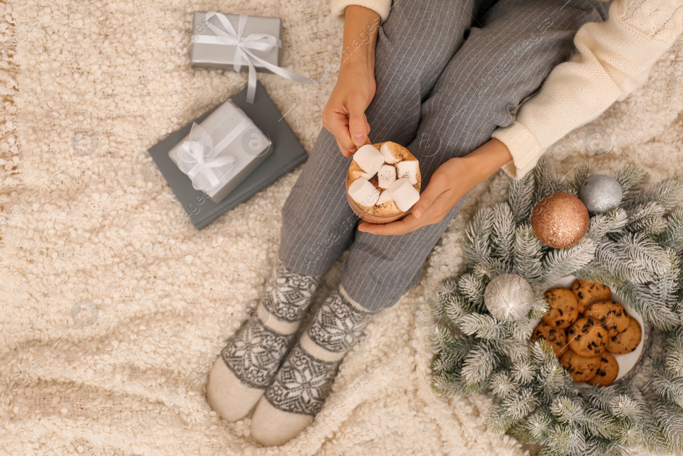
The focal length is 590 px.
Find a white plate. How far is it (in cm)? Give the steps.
Position in the image: (621, 359)
Endpoints: (562, 280), (640, 357)
Size in the image = √((640 - 562)² + (357 - 280)²) = 110 px
Real size ≈ 19.0 cm
Distance from the camera = focal length × real size / size in the image = 590 × 19.0 / 110 = 101.9 cm
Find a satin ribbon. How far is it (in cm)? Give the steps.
Position in the image: (246, 50)
Endpoints: (205, 20), (312, 83)
Size in the image = √((312 - 205)² + (83 - 20)²) = 124 px
Real size ≈ 23.8 cm
Distance from the camera = focal length × real size / size in the image = 590 × 23.8 / 124 = 113.2 cm
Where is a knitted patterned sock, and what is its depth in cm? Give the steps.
Position in the image: (259, 345)
Endpoints: (220, 414), (302, 275)
Size in the image = √((302 - 220)² + (414 - 275)²) = 161 px
Real size ≈ 29.6 cm
Distance from the camera = focal length × real size / size in the image = 590 × 29.6 / 161 = 108.5 cm
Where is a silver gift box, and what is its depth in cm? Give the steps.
Position in the image: (234, 148)
Endpoints: (201, 190), (248, 117)
Size in the image = √((248 - 201)² + (190 - 117)²) = 87 px
Real size ≈ 15.9 cm
Distance from the camera = focal length × real size / size in the image = 590 × 15.9 / 87 = 107.8 cm
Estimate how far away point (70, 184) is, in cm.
113.6
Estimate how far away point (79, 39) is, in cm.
115.7
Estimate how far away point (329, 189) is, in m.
0.975
